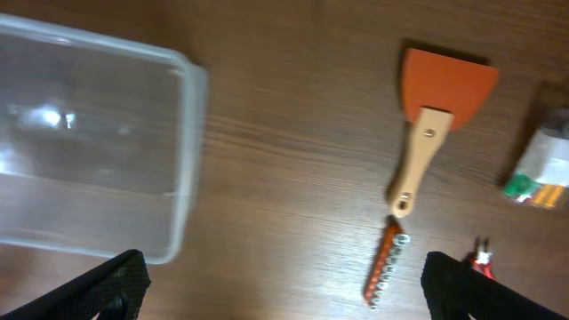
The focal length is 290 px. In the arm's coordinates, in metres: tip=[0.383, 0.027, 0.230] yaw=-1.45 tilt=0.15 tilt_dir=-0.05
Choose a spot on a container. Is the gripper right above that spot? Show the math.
Container: pixel (103, 93)
Spot straight below the gripper: (277, 131)
Offset right in the image ≈ -0.190 m
Offset up in the image ≈ 0.040 m
Image right, in the arm's axes = (cos(yaw), sin(yaw)) = (cos(-1.45), sin(-1.45)) = (0.121, -0.993)
Image up, in the arm's axes = (-sin(yaw), cos(yaw)) = (0.993, 0.121)
Move = offset right × image right + offset up × image up = -0.190 × (0.121, -0.993) + 0.040 × (0.993, 0.121) = (0.017, 0.194) m
Target = tip + move = (0.383, 0.027) + (0.017, 0.194) = (0.400, 0.221) m
Length of the move = √(0.017² + 0.194²) = 0.195 m
Lined up (within 0.02 m)? 0.195 ≥ 0.02, so no
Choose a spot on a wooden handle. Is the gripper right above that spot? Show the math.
Wooden handle: pixel (429, 129)
Spot straight below the gripper: (277, 131)
Offset right in the image ≈ 0.165 m
Offset up in the image ≈ 0.005 m
Image right, in the arm's axes = (cos(yaw), sin(yaw)) = (cos(-1.45), sin(-1.45)) = (0.121, -0.993)
Image up, in the arm's axes = (-sin(yaw), cos(yaw)) = (0.993, 0.121)
Move = offset right × image right + offset up × image up = 0.165 × (0.121, -0.993) + 0.005 × (0.993, 0.121) = (0.025, -0.163) m
Target = tip + move = (0.383, 0.027) + (0.025, -0.163) = (0.408, -0.136) m
Length of the move = √(0.025² + (-0.163)²) = 0.165 m
Lined up (within 0.02 m)? 0.165 ≥ 0.02, so no
